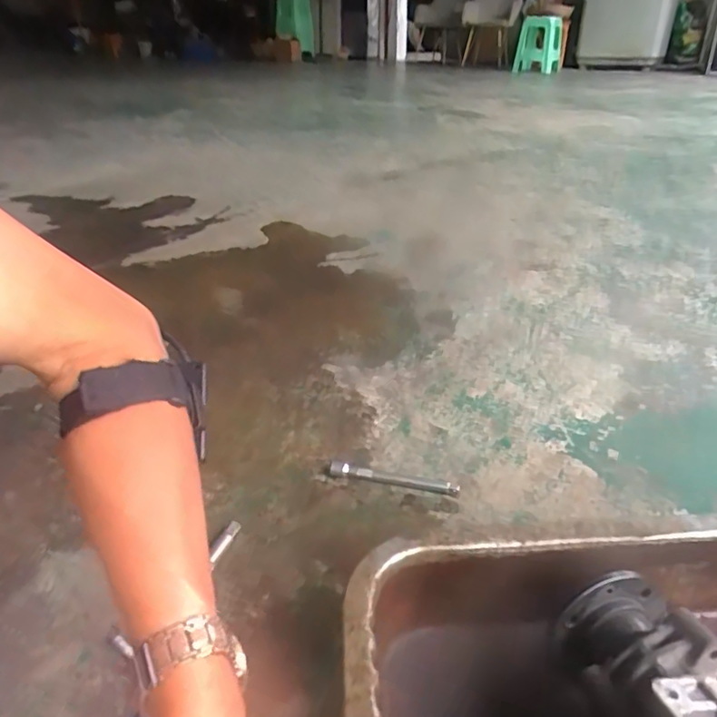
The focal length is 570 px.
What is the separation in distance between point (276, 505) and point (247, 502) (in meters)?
0.03

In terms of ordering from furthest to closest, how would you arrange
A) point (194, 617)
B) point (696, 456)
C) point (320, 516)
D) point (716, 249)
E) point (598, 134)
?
point (598, 134) > point (716, 249) > point (696, 456) > point (320, 516) > point (194, 617)

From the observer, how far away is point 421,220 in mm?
1543

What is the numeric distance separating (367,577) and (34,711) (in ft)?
0.94

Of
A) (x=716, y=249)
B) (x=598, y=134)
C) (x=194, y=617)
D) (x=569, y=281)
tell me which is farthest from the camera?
(x=598, y=134)

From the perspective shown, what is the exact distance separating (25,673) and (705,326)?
3.372ft

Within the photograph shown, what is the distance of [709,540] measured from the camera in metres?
0.46

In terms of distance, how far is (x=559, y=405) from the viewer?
2.557 feet

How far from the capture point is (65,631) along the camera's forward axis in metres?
0.50

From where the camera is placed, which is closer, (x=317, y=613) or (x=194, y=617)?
(x=194, y=617)

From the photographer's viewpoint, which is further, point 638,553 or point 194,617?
point 638,553

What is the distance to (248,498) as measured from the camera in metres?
0.64

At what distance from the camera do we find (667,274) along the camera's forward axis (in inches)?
44.73

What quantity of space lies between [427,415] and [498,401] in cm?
10.8

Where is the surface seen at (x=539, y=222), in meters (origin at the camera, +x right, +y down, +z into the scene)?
(0.459, -0.344, 1.435)

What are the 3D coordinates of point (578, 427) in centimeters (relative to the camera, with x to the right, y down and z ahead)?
(28.7, 8.9, 73.7)

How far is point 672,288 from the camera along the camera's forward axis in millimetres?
1078

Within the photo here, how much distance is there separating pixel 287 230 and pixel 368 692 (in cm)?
123.2

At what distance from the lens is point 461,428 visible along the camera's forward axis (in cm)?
74.4

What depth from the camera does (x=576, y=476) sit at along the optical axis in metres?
0.66

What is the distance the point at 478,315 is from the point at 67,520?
71.5 cm

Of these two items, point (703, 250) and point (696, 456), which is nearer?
point (696, 456)

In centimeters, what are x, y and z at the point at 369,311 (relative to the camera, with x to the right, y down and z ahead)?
(2.2, -8.9, 108.2)
